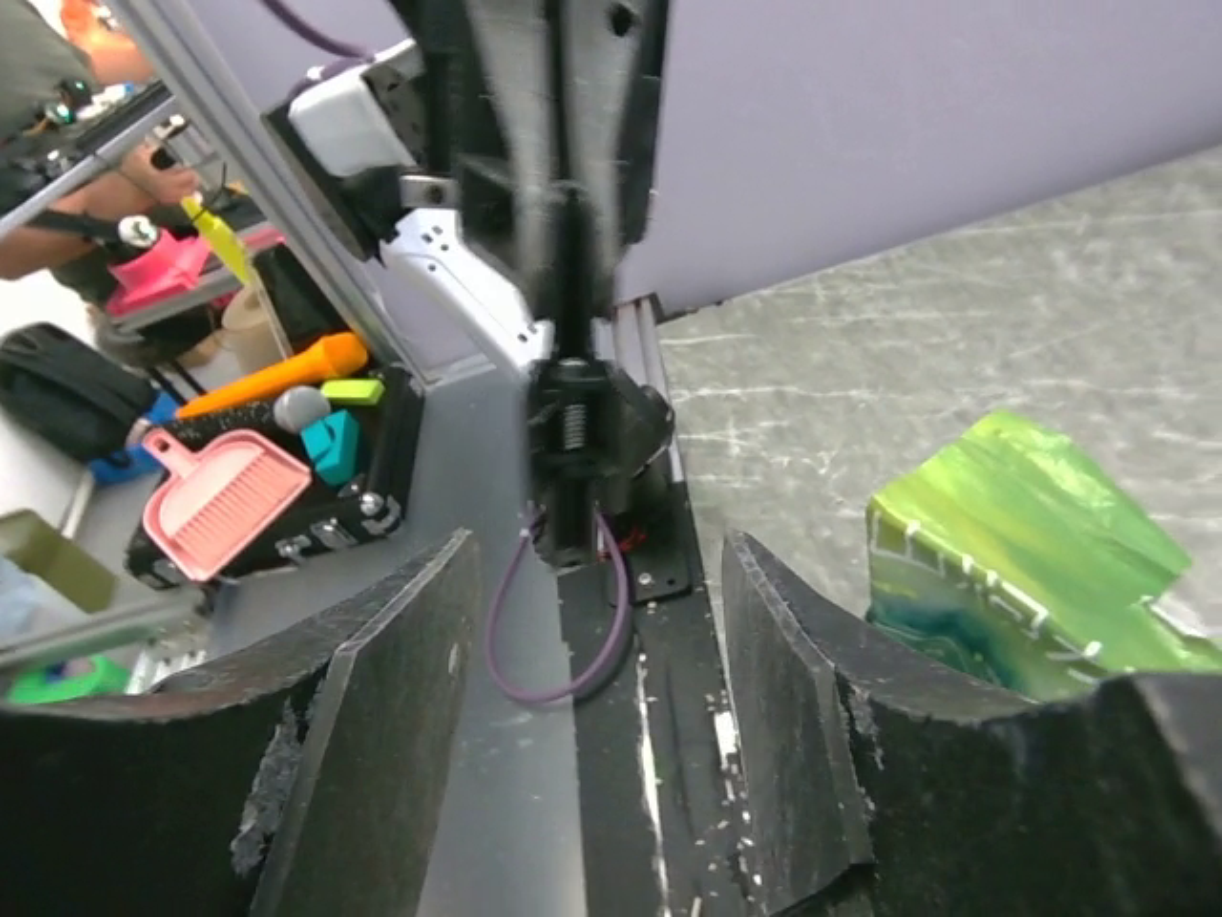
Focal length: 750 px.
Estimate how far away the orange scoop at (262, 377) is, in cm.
86.0
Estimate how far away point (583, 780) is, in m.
0.539
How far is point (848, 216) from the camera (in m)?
0.813
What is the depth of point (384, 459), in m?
0.752
